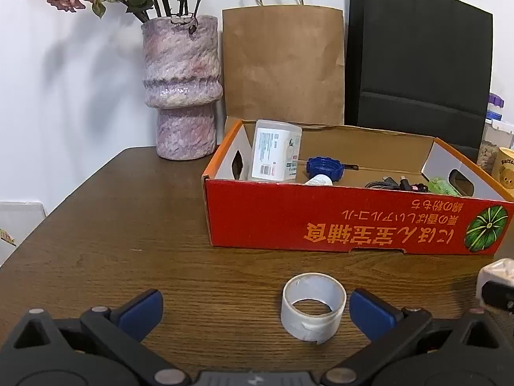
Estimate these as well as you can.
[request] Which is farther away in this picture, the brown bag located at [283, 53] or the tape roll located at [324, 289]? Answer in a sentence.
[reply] Between the brown bag located at [283, 53] and the tape roll located at [324, 289], the greater distance from the camera belongs to the brown bag.
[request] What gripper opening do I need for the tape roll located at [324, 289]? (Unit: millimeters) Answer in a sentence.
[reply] The true width of the tape roll located at [324, 289] is 41mm.
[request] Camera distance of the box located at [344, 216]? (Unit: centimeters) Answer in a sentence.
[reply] The box located at [344, 216] is at a depth of 24cm.
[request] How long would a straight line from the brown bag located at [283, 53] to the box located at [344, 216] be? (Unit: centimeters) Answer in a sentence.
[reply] The distance separating the brown bag located at [283, 53] and the box located at [344, 216] is roughly 32cm.
